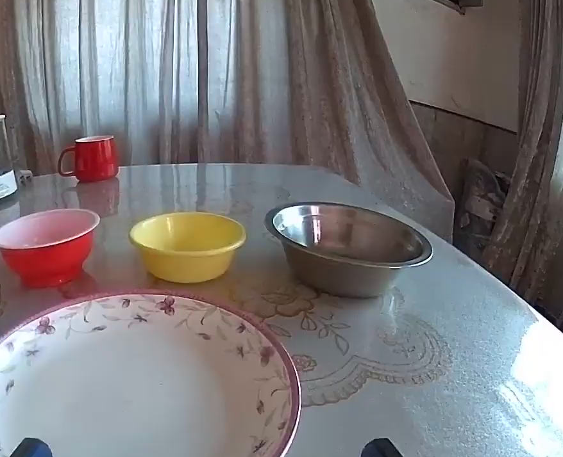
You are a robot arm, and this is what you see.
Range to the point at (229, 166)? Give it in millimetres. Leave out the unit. 884
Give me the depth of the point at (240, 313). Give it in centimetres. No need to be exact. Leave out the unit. 27
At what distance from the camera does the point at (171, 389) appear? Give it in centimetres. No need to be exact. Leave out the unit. 22
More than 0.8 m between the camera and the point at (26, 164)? Yes.
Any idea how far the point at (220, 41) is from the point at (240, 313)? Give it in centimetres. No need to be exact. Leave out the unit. 177
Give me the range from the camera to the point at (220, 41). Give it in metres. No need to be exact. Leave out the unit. 1.74
